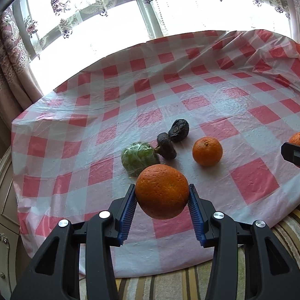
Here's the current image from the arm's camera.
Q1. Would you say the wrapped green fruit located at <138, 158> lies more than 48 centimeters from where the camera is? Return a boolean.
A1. false

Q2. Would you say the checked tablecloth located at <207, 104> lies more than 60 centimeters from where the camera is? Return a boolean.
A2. false

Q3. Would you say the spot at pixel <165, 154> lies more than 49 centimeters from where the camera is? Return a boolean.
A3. false

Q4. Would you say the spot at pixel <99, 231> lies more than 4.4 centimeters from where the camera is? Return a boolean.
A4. true

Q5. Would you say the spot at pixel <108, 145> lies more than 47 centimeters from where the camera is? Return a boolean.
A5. false

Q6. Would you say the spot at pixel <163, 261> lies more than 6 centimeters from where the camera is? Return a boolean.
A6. true

